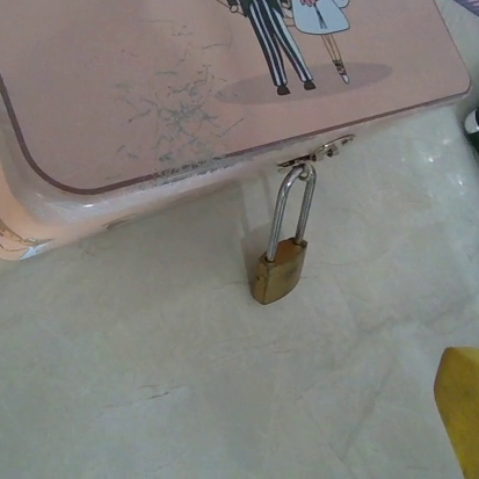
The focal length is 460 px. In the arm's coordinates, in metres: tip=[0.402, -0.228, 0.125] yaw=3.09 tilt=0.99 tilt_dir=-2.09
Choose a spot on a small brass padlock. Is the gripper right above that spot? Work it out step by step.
Small brass padlock: pixel (280, 265)
Going straight down, the gripper lands at: (52, 381)
Offset right in the picture ~ 0.092 m
Offset up in the picture ~ 0.052 m
Picture right, in the arm's axes = (cos(yaw), sin(yaw)) = (cos(3.09), sin(3.09)) = (-0.999, 0.052)
Picture up, in the arm's axes = (-sin(yaw), cos(yaw)) = (-0.052, -0.999)
Move = offset right * picture right + offset up * picture up = 0.092 * (-0.999, 0.052) + 0.052 * (-0.052, -0.999) = (-0.095, -0.047) m
Target = tip + move = (0.402, -0.228) + (-0.095, -0.047) = (0.307, -0.275) m
Distance to move = sqrt((-0.095)**2 + (-0.047)**2) = 0.106 m
Lined up (within 0.02 m)? 0.106 >= 0.02, so no
